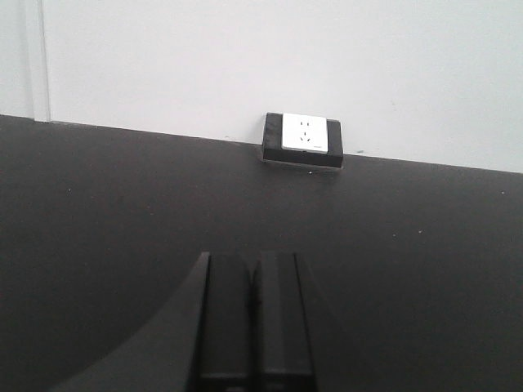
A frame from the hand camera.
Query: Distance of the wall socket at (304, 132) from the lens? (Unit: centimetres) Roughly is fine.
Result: 75 cm
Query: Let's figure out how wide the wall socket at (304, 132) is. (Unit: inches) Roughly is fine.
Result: 3 in
